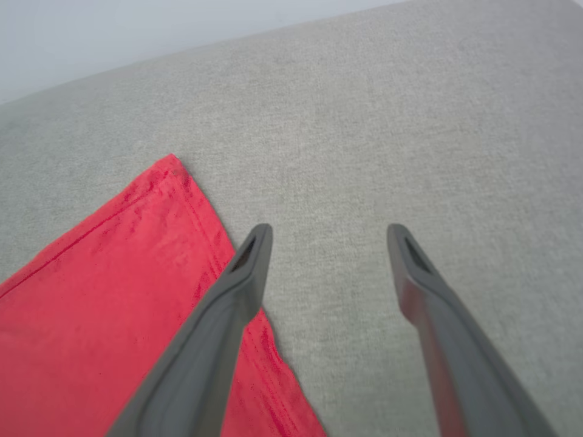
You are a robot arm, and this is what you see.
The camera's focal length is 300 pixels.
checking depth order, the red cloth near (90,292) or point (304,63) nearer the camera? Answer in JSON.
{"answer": "red cloth near (90,292)"}

